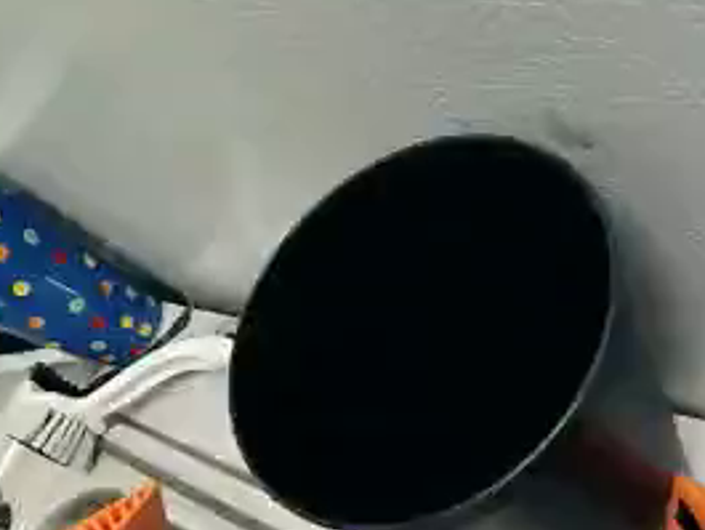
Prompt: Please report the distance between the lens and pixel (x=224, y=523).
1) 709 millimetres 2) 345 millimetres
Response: 2

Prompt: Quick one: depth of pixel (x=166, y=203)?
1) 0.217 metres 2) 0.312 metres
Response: 2

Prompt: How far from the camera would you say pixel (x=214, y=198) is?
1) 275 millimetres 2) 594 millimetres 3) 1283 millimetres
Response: 1

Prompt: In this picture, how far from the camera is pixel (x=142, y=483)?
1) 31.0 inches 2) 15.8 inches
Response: 2

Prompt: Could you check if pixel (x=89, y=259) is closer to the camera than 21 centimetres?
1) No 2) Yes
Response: 1

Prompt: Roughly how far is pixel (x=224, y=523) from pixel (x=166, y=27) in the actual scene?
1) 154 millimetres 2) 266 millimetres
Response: 2

